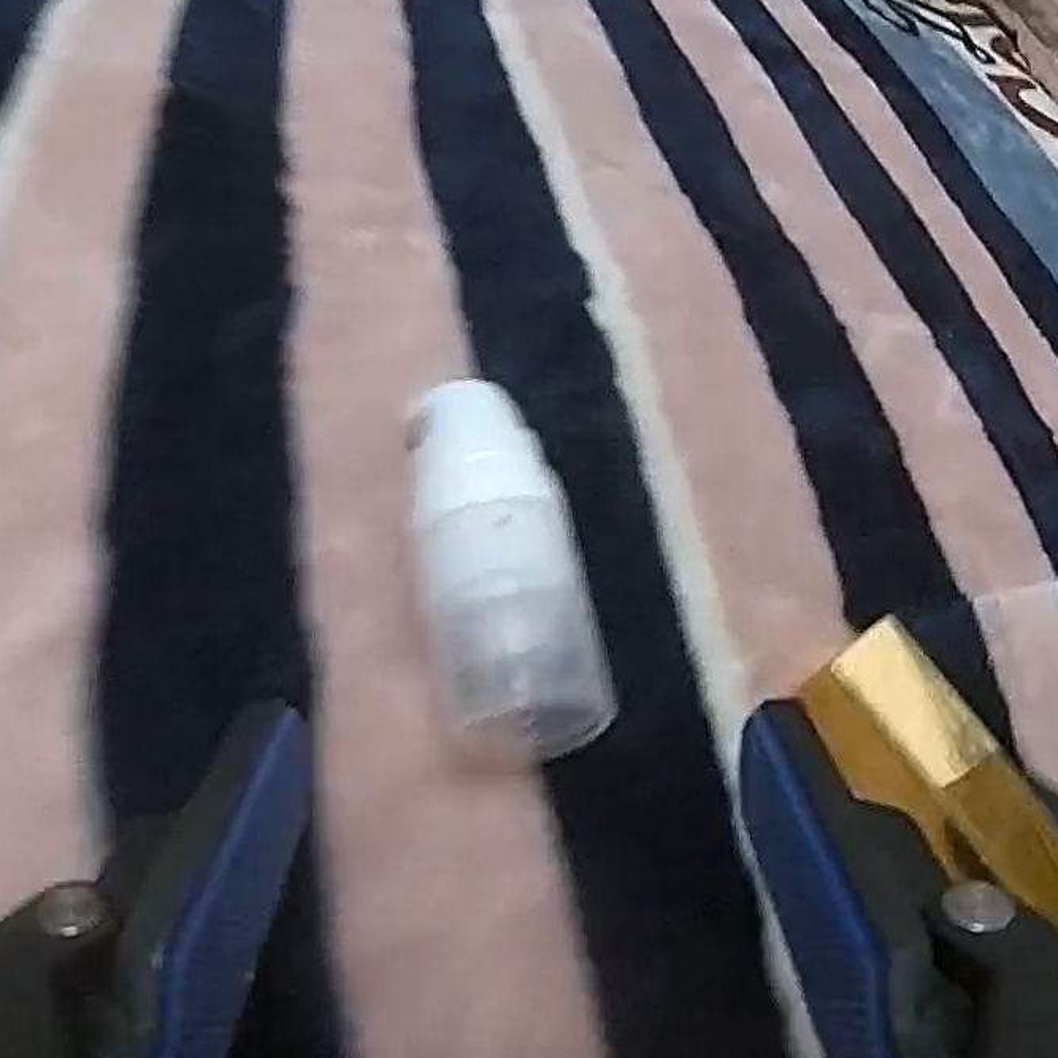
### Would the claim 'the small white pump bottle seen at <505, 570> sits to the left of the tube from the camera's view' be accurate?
Yes.

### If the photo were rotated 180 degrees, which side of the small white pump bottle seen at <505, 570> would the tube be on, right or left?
Left.

